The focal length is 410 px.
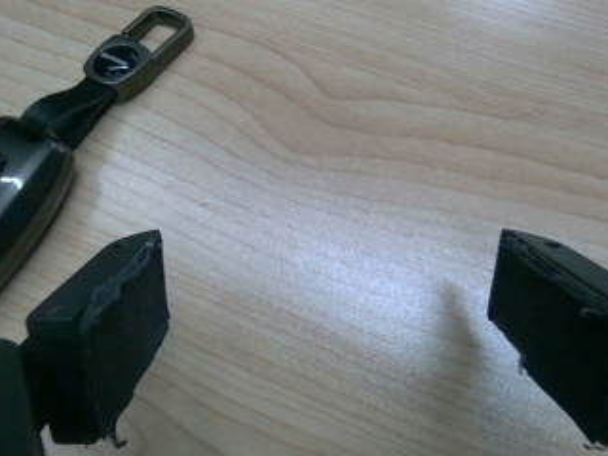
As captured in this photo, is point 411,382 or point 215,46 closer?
point 411,382

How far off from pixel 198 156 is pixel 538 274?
0.10 m

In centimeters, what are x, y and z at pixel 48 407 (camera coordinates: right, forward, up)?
(-3.9, 6.2, -2.8)

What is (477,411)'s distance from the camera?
0.10m

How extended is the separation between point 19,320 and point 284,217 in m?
0.08

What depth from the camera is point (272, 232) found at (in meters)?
0.12

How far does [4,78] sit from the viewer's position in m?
0.15

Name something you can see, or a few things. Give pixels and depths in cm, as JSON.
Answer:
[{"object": "pale wooden bench", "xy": [422, 143], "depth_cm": 13.5}]

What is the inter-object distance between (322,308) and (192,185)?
0.186 feet

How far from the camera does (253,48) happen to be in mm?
153

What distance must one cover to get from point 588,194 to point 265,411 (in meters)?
0.11

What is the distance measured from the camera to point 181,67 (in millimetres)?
150

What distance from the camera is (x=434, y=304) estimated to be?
0.12 meters

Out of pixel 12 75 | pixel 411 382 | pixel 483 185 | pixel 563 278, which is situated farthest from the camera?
pixel 12 75

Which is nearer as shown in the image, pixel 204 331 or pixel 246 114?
pixel 204 331

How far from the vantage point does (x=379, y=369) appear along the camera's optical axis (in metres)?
0.11

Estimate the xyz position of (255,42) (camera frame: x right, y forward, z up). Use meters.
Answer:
(-0.018, 0.154, 0.069)

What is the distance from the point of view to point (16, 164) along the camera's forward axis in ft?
0.38
